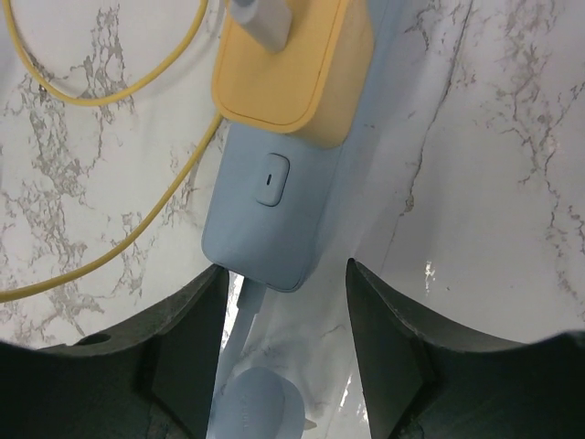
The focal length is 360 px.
Looking at the surface at 20,243 and the surface at 200,196, the camera sits closer to the surface at 200,196.
Looking at the surface at 460,27 and the surface at 366,305, the camera sits closer to the surface at 366,305.
Looking at the surface at 156,243 and the surface at 558,27, the camera sits closer to the surface at 558,27.
In camera coordinates, the surface at 531,135 has a depth of 13 cm.
The surface at 156,243 and the surface at 366,305 sit about 11 cm from each other.
The surface at 558,27 and the surface at 460,27 are 3 cm apart.
